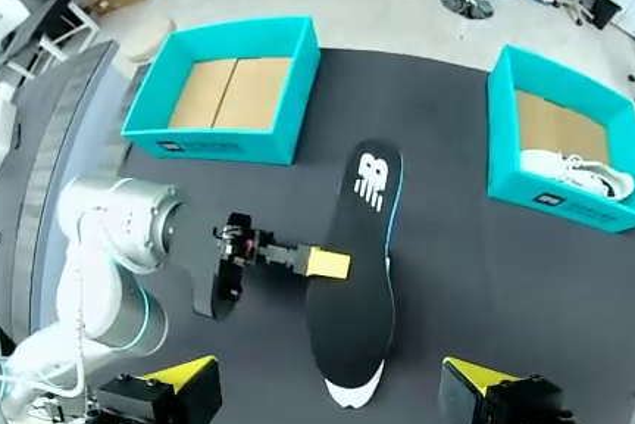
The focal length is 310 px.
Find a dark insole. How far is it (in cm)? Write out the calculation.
Position in the image: (349, 314)
Endpoints: (346, 388), (359, 143)
Span in pixels = sqrt((359 - 346)^2 + (388 - 143)^2) = 245 px
True span: about 25.3 cm
Distance = focal length * true span / span in pixels = 310 * 25.3 / 245 = 32.0 cm
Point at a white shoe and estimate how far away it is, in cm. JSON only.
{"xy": [591, 175], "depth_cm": 45.1}
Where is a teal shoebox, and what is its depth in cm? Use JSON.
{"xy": [522, 71], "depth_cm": 49.5}
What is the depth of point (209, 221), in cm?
27.6
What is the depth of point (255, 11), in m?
1.663
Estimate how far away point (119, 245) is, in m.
0.278
